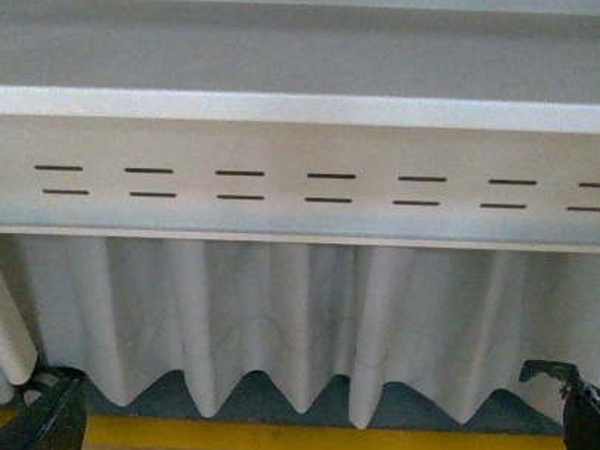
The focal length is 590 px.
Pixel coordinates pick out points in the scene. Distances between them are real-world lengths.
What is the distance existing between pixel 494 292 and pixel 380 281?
0.138 meters

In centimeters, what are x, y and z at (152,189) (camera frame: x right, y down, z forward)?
(-14.3, -3.4, 56.6)

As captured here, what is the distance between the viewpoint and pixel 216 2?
22.16 inches

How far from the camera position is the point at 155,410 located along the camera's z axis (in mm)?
826

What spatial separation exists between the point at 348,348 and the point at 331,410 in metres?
0.106

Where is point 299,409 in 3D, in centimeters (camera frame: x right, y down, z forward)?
(-0.2, 25.4, 79.9)

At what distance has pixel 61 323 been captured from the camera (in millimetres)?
756

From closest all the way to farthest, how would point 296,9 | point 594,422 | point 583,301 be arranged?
point 594,422 → point 296,9 → point 583,301

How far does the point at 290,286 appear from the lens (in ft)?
2.345

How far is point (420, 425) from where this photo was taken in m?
0.831

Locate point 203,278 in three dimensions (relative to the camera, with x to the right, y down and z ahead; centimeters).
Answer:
(-11.5, 6.3, 69.2)

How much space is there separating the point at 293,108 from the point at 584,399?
29.9 centimetres

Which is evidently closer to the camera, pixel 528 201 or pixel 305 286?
pixel 528 201

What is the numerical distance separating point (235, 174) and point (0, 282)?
0.306 metres

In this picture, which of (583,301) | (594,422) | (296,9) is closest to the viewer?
(594,422)

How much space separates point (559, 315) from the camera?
736mm

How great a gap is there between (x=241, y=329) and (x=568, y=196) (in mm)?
418

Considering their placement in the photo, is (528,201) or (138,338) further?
(138,338)

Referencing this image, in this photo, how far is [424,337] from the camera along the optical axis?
803 mm

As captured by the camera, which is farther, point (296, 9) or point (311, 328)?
point (311, 328)

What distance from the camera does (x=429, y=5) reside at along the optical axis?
1.872ft

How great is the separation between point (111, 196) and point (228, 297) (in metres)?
0.227

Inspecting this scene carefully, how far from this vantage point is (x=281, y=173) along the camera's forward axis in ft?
1.832
